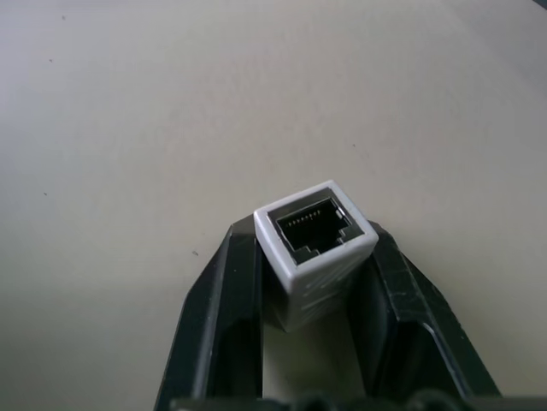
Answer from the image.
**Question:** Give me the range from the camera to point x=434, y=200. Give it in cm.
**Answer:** around 11 centimeters

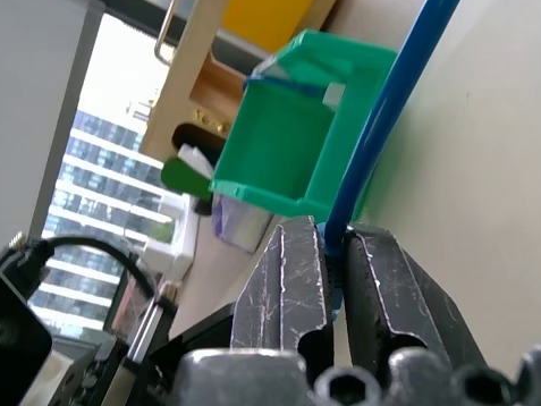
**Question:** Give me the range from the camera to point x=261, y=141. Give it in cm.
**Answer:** around 41 centimeters

